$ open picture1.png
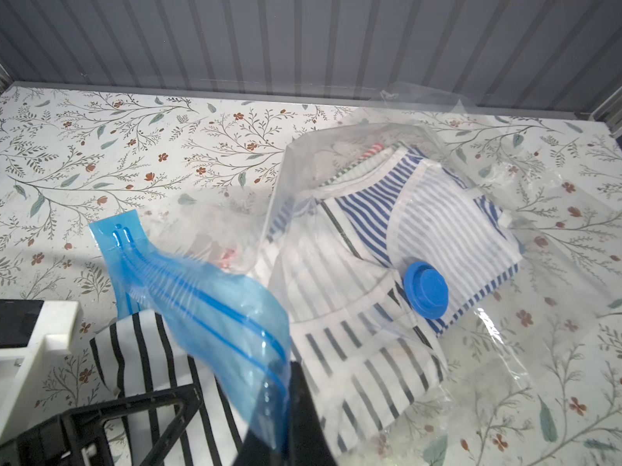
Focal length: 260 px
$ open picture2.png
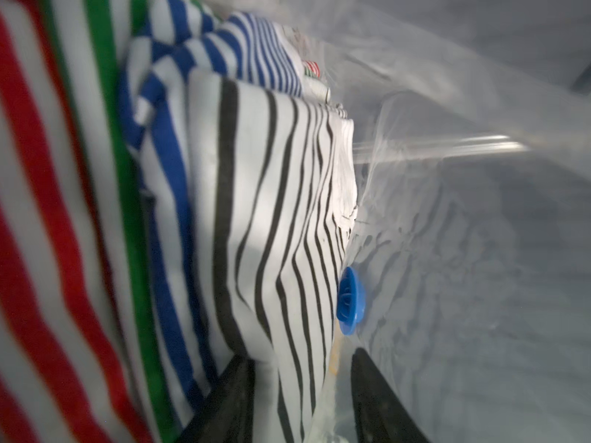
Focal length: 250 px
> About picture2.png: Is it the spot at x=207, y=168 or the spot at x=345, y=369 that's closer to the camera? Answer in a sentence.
Between the spot at x=207, y=168 and the spot at x=345, y=369, the one more in the foreground is the spot at x=207, y=168.
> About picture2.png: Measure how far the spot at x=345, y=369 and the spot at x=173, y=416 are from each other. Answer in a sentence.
A straight line from the spot at x=345, y=369 to the spot at x=173, y=416 would be 0.508 m long.
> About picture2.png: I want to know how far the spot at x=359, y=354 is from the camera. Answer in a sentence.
The distance from the camera to the spot at x=359, y=354 comes out to 0.089 m.
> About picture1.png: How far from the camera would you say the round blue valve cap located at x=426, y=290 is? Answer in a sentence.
Seen from the camera, the round blue valve cap located at x=426, y=290 lies at a depth of 0.253 m.
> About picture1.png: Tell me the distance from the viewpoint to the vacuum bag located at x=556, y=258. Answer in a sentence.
The distance from the camera to the vacuum bag located at x=556, y=258 is 0.357 m.
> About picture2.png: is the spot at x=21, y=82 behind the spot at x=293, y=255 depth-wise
No.
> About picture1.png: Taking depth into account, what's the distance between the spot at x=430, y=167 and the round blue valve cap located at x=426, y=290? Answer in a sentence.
The round blue valve cap located at x=426, y=290 lies at a distance from the spot at x=430, y=167 of about 0.156 m.
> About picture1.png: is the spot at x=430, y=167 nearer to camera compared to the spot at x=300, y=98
Yes.
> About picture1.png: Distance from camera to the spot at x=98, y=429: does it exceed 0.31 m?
No.
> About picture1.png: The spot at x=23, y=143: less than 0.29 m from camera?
No.
